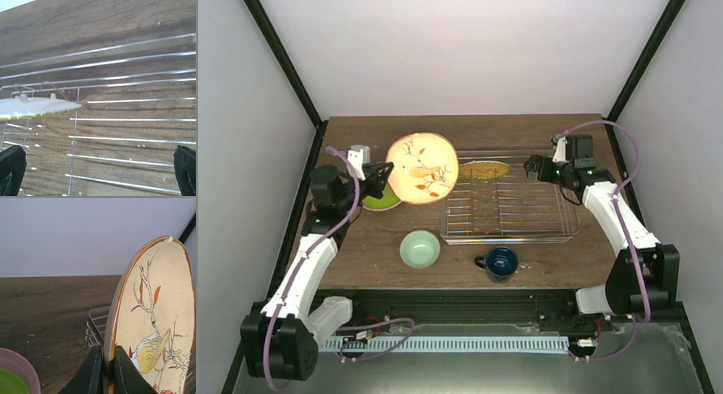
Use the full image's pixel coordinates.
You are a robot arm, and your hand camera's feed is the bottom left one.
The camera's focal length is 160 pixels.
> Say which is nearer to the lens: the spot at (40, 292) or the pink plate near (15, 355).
The pink plate near (15, 355) is nearer.
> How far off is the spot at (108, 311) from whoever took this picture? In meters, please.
0.571 m or so.
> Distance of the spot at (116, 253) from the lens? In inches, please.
26.7 in.
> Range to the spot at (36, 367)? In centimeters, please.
Looks like 33.8 cm.
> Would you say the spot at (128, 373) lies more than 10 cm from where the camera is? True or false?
False
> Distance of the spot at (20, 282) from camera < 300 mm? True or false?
False
